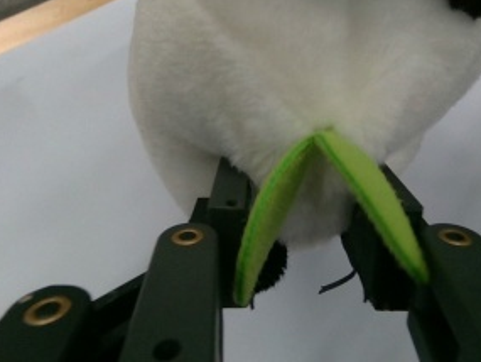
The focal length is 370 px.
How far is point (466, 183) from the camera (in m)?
0.259
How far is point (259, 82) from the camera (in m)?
0.083
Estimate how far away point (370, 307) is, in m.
0.205
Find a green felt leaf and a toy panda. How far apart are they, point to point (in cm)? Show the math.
Green felt leaf: at (367, 181), depth: about 7.4 cm
Toy panda: at (292, 44), depth: about 8.2 cm
Gap in the image plane: about 3.3 cm
Depth gap = 8.2 - 7.4 = 0.8 cm
Distance = sqrt(gap in the image plane^2 + depth gap^2) = sqrt(3.3^2 + 0.8^2) = 3.4 cm
